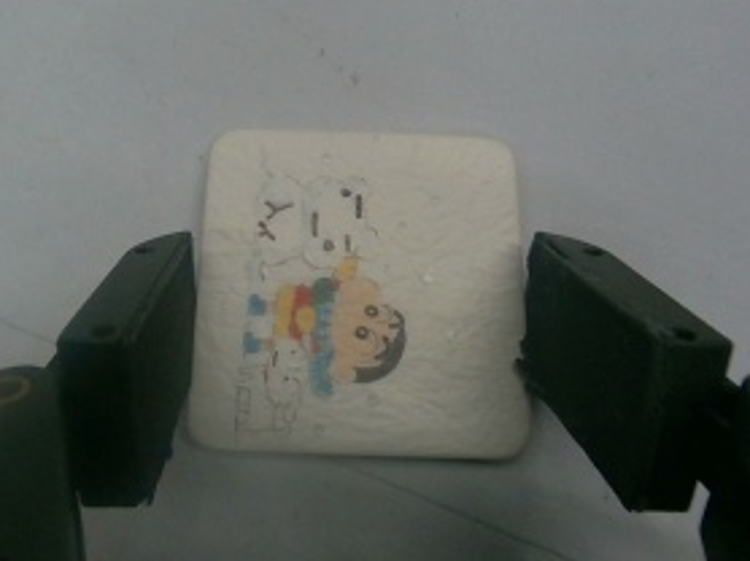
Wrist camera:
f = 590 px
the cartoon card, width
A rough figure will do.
2 in.
